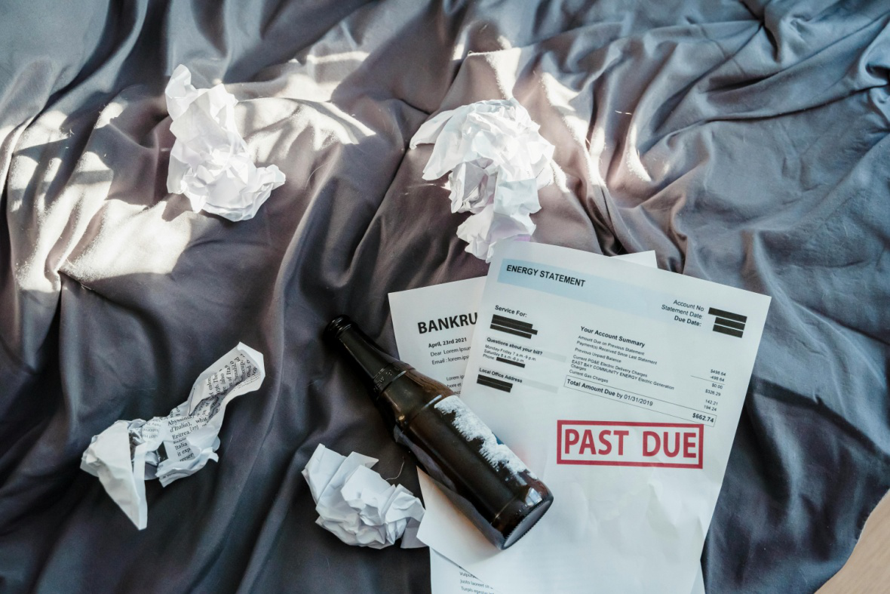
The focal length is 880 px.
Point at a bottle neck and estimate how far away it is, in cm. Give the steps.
Location: (365, 355)
Endpoints: (331, 321), (392, 380)
Size in the image = sqrt((392 - 331)^2 + (380 - 321)^2) = 85 px
Actual size ≈ 6.9 cm
Depth = focal length * actual size / size in the image = 880 * 6.9 / 85 = 71.4 cm
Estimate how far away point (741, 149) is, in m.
0.777
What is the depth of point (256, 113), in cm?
77.5
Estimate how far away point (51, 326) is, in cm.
71.4
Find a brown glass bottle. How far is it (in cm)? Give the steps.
Location: (448, 441)
Endpoints: (332, 321), (529, 528)
Size in the image = sqrt((529 - 332)^2 + (528 - 321)^2) = 286 px
Actual size ≈ 22.5 cm
Depth = focal length * actual size / size in the image = 880 * 22.5 / 286 = 69.2 cm
